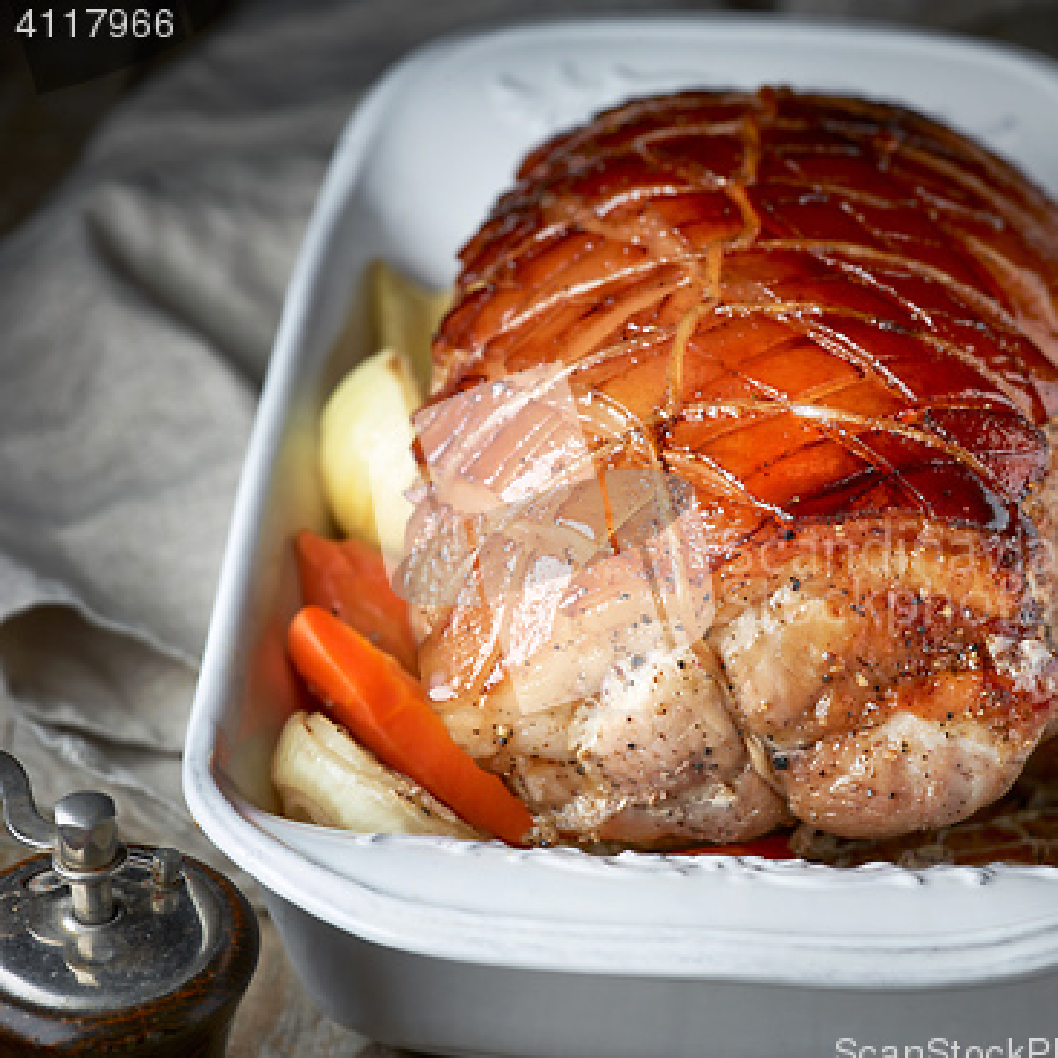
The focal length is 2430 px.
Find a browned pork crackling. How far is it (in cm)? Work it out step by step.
Position in the image: (756, 471)
Endpoints: (670, 846), (843, 102)
Span in pixels = √((843 − 670)² + (846 − 102)²) = 764 px
Actual span ≈ 16.5 cm
Distance from the camera = focal length × actual span / span in pixels = 2430 × 16.5 / 764 = 52.5 cm
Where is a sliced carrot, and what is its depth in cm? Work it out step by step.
Position in the image: (399, 722)
Endpoints: (292, 621), (523, 840)
Span in pixels = √((523 − 292)² + (840 − 621)²) = 318 px
Actual span ≈ 7.1 cm
Distance from the camera = focal length × actual span / span in pixels = 2430 × 7.1 / 318 = 54.3 cm
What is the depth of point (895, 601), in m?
0.511
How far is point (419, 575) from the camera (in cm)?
54.6
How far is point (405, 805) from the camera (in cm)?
52.7
